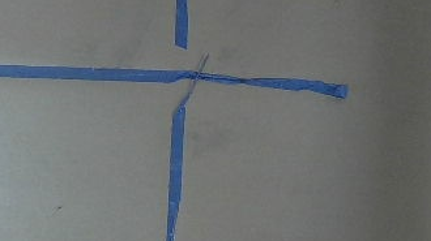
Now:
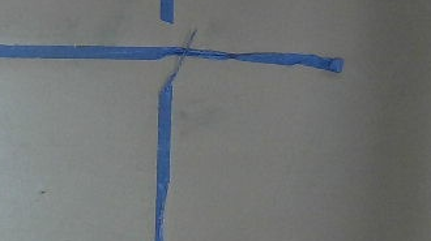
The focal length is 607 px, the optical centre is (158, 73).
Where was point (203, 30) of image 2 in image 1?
[214, 56]
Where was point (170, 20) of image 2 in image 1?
[184, 45]
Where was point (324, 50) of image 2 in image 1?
[329, 77]
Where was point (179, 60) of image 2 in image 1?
[192, 83]
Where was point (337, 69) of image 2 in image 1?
[342, 95]
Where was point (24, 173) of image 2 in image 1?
[42, 189]
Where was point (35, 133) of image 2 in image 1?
[54, 150]
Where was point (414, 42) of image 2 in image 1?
[415, 71]
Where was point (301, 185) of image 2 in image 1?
[306, 206]
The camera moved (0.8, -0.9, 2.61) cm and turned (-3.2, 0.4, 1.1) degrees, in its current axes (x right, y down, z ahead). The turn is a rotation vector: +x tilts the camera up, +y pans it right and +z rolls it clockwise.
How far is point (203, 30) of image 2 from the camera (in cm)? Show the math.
Match in image 1: (214, 56)
Lens distortion: small
Without the rotation = (214, 56) rotated by (3.2, -0.4, -1.1) degrees = (209, 21)
Parallax in y = 21 - 30 = -9 px, too small to triangulate
Estimated depth ≈ 46.6 cm
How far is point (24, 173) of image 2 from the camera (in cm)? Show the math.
Match in image 1: (42, 189)
Lens distortion: small
Without the rotation = (42, 189) rotated by (3.2, -0.4, -1.1) degrees = (41, 157)
Parallax in x = 41 - 24 = 17 px
Pixels from centre = 41 - 158 = -117 px
Depth = (focal length * move right - pixels from centre * move ahead) / parallax = (607 * 0.8 - (-117) * 2.61) / 17 = (485.6 - (-305.37)) / 17 = 790.97 / 17 = 46.5 cm
